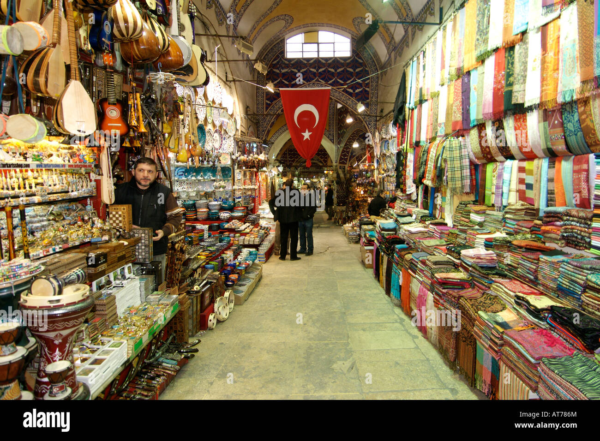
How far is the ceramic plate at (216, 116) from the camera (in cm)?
659.8
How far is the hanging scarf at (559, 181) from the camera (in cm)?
245.3
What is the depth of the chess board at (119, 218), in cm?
266.4
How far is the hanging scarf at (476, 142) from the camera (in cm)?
350.6
